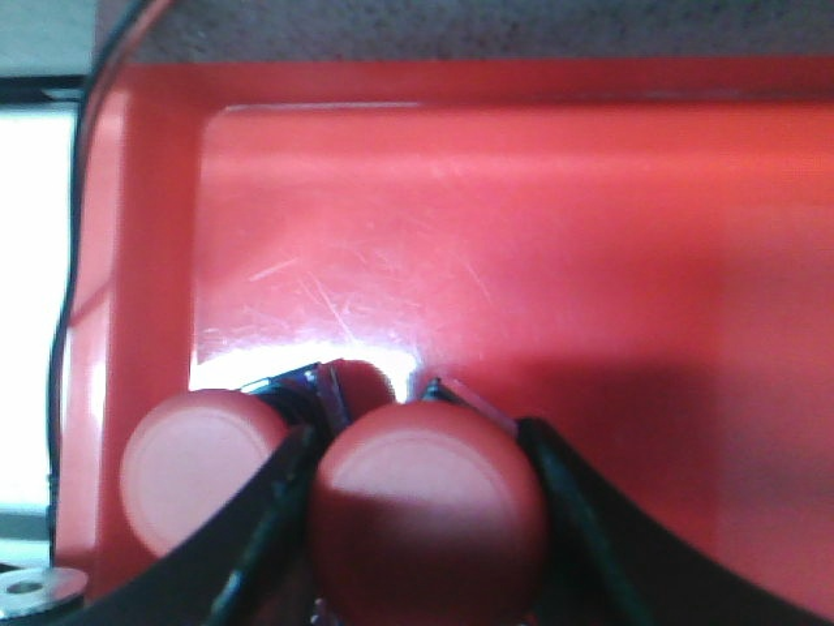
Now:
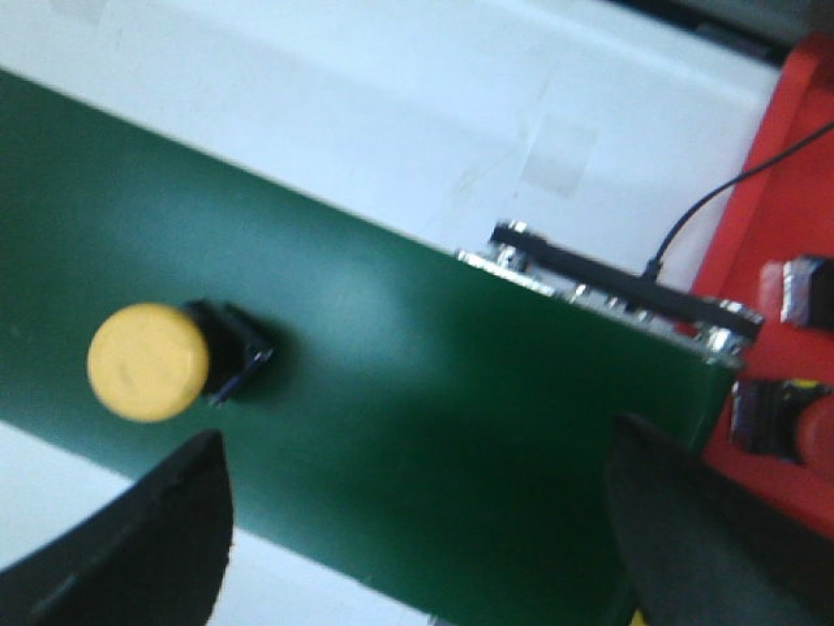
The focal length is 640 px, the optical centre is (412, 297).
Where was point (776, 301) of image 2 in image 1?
hidden
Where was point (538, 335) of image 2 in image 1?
out of view
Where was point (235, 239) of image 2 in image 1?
out of view
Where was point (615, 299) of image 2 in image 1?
out of view
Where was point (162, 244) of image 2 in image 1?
out of view
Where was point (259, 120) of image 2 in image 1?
out of view
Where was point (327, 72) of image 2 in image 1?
out of view
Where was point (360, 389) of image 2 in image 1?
out of view
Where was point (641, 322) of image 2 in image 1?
out of view
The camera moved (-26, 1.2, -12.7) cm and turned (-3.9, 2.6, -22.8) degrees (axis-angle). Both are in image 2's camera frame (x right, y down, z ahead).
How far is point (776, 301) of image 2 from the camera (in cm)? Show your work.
Match in image 1: hidden, so can't triangulate
Depth by eye ≈ 32.9 cm
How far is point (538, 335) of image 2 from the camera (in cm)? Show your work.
Match in image 1: out of view, so can't triangulate
Depth by eye ≈ 26.8 cm
